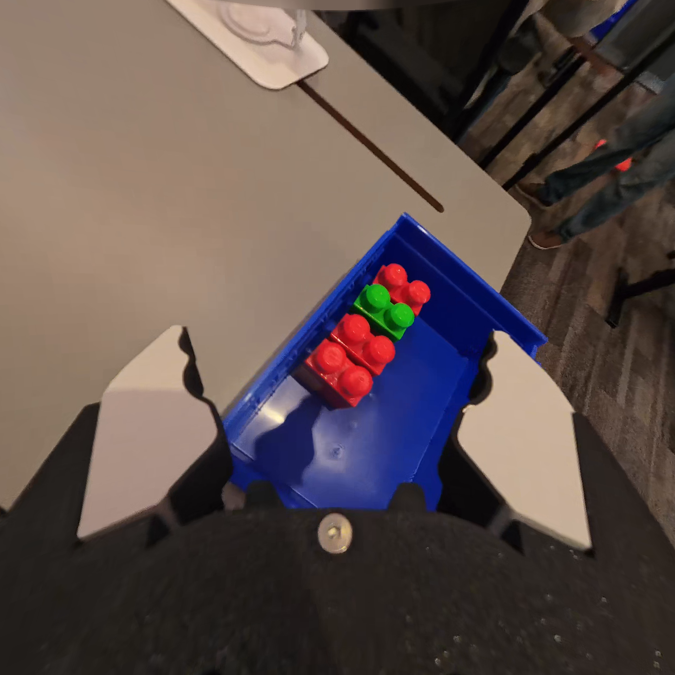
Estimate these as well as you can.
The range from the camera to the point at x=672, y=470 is 157.8 cm.
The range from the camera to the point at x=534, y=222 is 187.3 cm.
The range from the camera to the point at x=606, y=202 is 151.3 cm.
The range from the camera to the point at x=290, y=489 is 27.6 cm.
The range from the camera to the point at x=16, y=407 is 23.1 cm.
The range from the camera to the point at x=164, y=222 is 31.6 cm.
